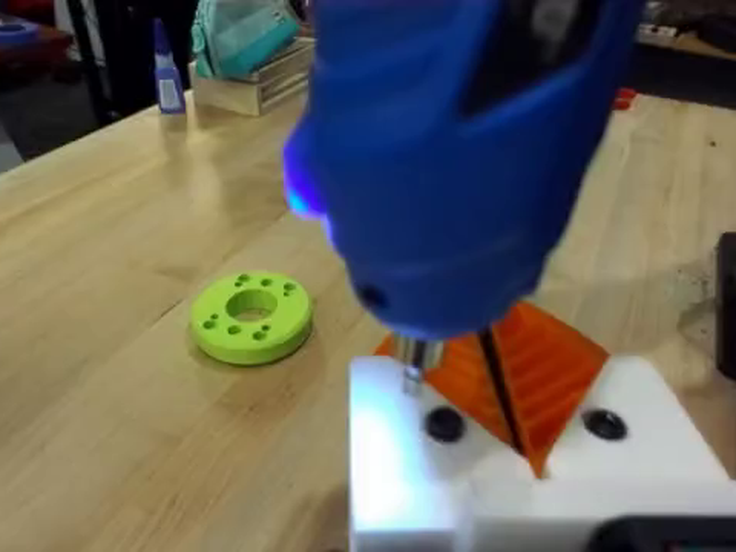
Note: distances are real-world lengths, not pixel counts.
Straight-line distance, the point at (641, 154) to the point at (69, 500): 708 millimeters.
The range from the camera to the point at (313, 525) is 300 millimeters.
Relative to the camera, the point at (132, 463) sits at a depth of 323 millimeters.
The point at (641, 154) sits 714 millimeters from the camera.
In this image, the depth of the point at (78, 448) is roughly 329 millimeters.
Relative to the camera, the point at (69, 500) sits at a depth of 302 millimeters.
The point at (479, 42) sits 82 millimeters from the camera.
